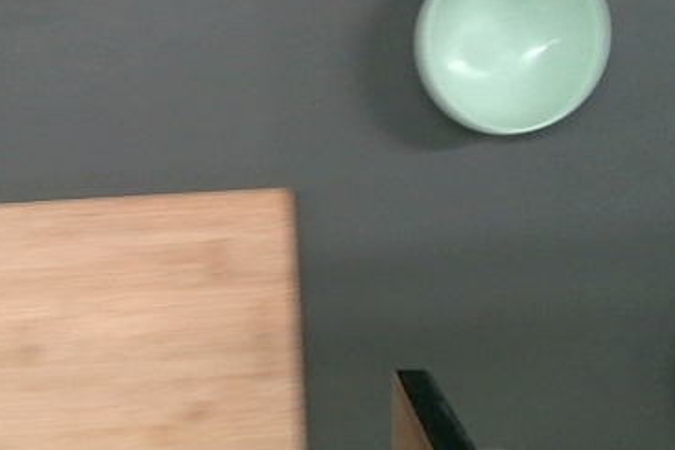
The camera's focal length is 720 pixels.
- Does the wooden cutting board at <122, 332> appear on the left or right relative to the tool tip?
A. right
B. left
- B
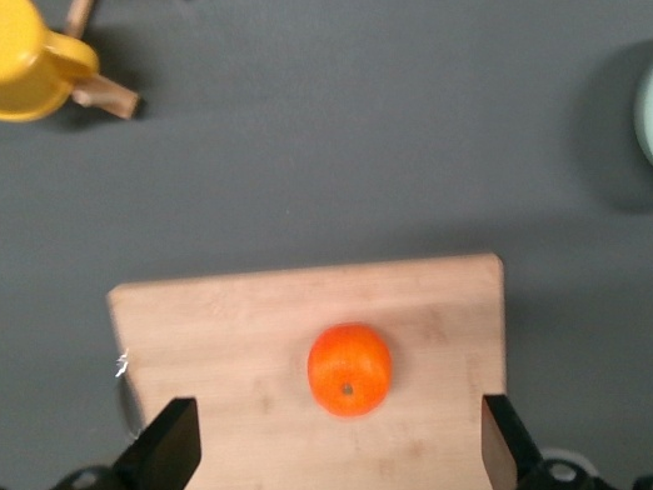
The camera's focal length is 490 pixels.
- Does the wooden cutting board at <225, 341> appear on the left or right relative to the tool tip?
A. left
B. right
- A
